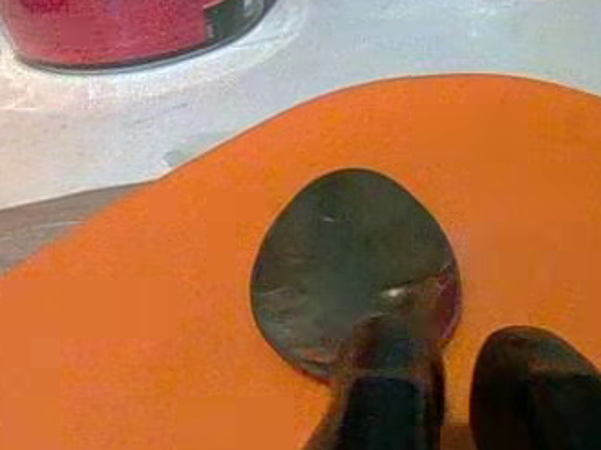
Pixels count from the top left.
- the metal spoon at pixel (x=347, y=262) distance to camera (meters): 0.134
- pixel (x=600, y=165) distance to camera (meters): 0.156
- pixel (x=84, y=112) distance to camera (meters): 0.257
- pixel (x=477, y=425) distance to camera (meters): 0.101
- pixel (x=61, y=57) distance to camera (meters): 0.285
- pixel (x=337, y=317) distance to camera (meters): 0.125
